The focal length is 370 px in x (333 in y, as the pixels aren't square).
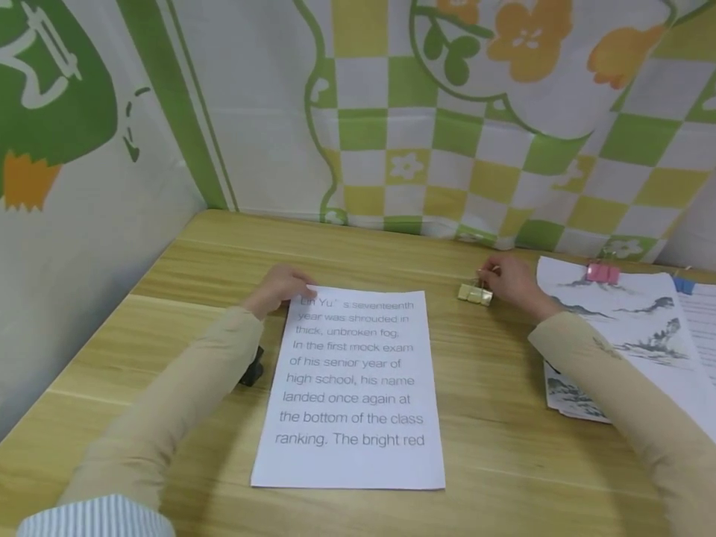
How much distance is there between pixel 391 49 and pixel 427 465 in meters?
0.572

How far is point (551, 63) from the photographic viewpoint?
0.413 m

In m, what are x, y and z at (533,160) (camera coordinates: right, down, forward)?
(0.253, -0.173, 0.517)

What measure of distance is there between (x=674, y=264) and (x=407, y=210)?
49.7 centimetres

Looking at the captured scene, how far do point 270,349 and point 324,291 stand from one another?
0.128m

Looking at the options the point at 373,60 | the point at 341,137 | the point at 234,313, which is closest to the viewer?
the point at 234,313

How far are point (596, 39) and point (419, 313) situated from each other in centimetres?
42.6

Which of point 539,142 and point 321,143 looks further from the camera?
point 321,143

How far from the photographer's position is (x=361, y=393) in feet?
1.545

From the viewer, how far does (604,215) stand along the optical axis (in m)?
0.580

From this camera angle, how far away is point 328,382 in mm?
483

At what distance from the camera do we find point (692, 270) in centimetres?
61.4

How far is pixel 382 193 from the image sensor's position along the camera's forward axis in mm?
638

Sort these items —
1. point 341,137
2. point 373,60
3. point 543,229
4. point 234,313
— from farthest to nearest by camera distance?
point 543,229 > point 341,137 > point 373,60 > point 234,313

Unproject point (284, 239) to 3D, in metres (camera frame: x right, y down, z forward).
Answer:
(-0.137, -0.060, 0.685)

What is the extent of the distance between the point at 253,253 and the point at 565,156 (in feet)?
1.713

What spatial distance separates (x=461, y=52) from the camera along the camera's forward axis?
45.2 cm

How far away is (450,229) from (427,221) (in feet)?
0.147

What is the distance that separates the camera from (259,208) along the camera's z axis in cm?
72.3

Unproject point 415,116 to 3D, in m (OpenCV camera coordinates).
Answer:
(0.086, -0.251, 0.542)

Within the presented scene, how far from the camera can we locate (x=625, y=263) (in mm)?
625

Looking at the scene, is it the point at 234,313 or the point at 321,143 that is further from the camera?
the point at 321,143
